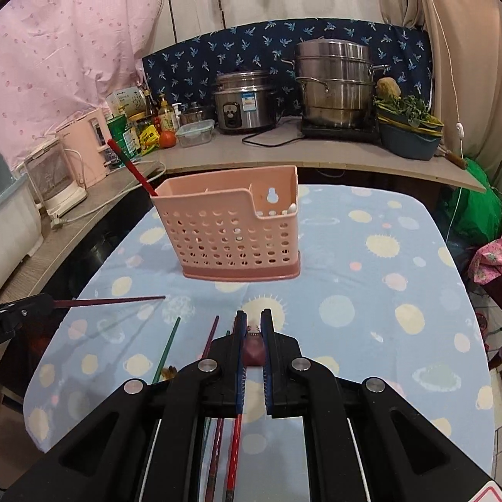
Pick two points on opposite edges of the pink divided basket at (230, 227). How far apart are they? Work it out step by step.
True size ≈ 16.0 cm
Edge pixels: (223, 170), (229, 281)
Size in pixels = √((229 - 223)² + (281 - 170)²) = 111 px
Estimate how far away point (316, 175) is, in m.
0.631
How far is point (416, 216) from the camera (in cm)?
42.0
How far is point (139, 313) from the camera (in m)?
0.332
